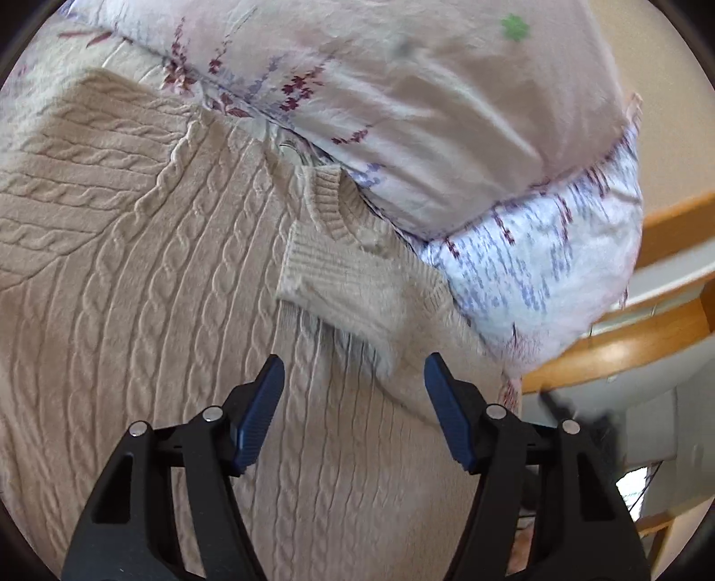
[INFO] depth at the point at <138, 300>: 0.098 m
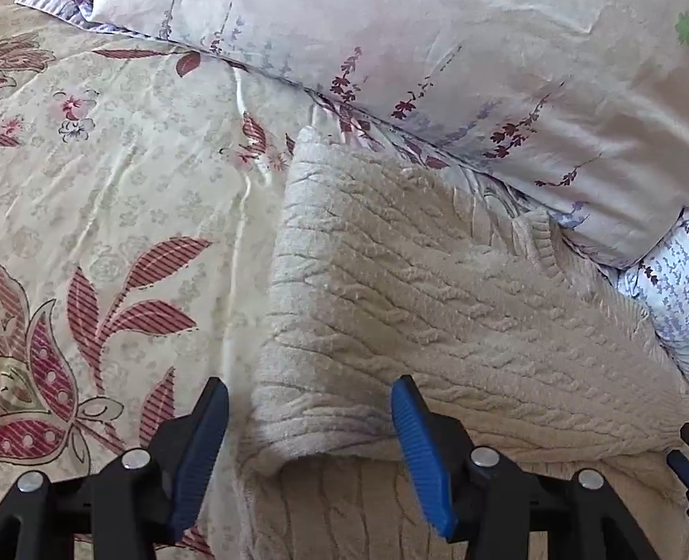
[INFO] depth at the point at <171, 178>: 0.153 m
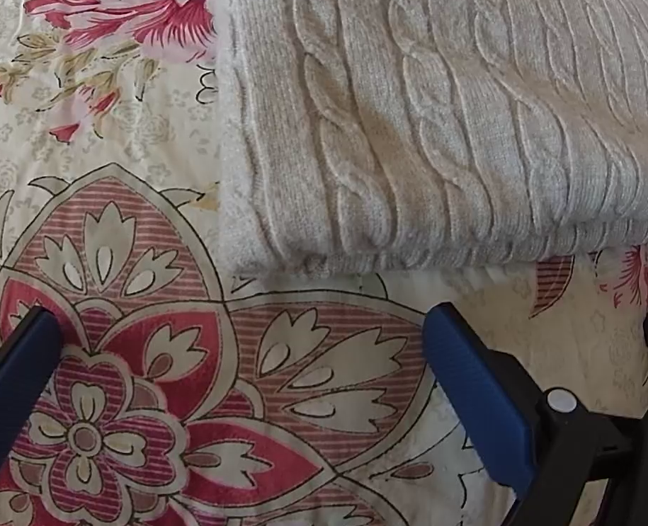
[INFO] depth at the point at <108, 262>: 0.111 m
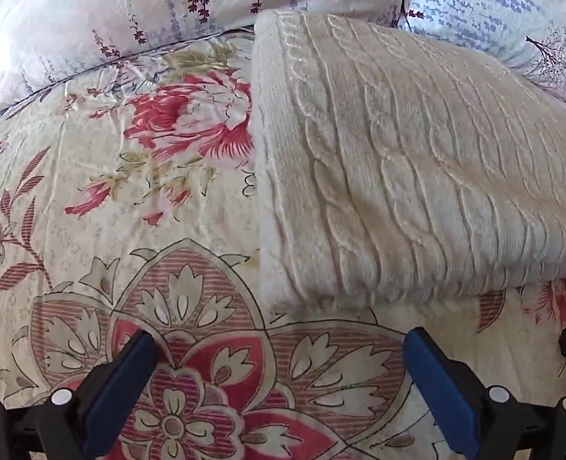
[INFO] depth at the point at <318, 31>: 0.150 m
